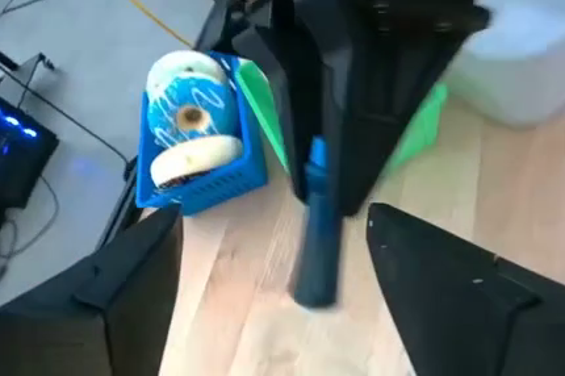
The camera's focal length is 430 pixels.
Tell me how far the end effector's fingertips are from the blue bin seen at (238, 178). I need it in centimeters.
24cm

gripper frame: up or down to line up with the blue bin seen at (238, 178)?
down

